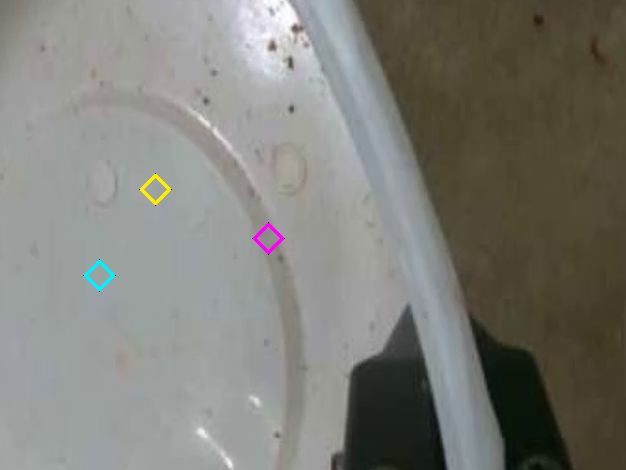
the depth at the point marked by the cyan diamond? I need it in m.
0.196

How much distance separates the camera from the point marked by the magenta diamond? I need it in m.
0.181

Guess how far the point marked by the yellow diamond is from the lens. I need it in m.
0.189

